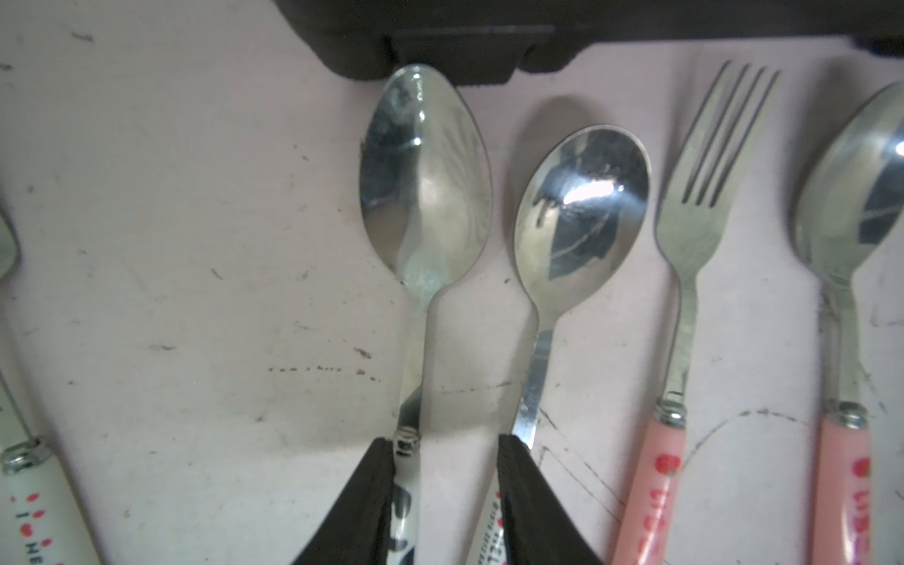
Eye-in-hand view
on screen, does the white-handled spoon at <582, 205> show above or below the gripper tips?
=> above
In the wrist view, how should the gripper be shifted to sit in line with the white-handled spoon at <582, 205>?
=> right by 3.7 centimetres, up by 6.5 centimetres
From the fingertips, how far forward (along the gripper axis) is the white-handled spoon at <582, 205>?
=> ~2.5 centimetres
